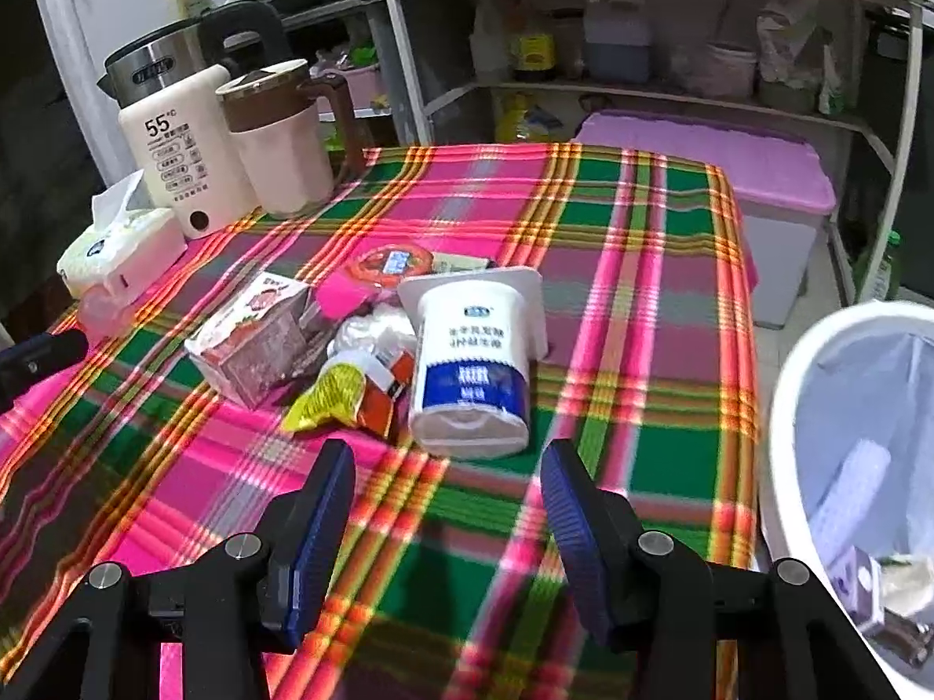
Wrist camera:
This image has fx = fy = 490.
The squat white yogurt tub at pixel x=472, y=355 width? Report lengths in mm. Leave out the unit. 45
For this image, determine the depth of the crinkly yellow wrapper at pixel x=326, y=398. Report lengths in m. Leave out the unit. 0.212
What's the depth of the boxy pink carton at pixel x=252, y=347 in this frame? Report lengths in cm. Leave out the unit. 23.8
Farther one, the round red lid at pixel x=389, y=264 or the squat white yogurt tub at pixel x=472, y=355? round red lid
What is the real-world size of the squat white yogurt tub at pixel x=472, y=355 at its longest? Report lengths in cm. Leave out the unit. 7.7
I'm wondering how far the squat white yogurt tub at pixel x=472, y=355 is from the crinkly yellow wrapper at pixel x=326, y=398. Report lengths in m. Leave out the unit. 0.074
